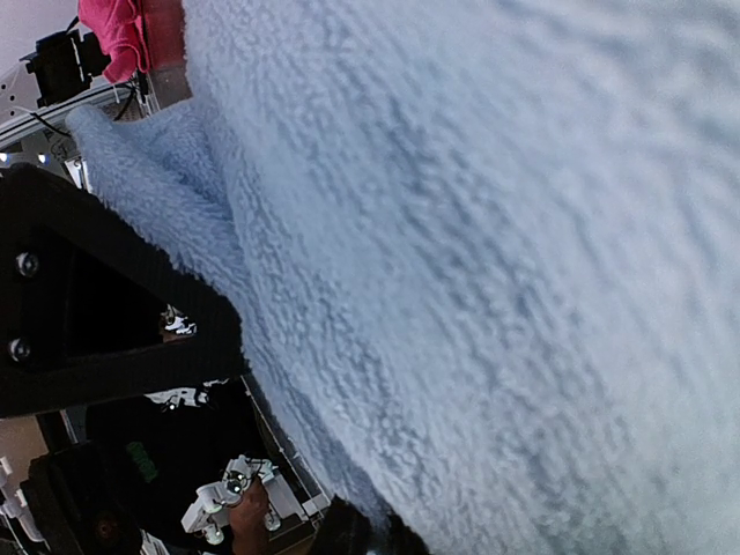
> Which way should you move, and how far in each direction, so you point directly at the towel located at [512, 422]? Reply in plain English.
Move the gripper 1.5 centimeters right and 5.4 centimeters up.
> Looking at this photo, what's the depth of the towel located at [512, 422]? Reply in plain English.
Roughly 4.2 centimeters from the viewpoint.
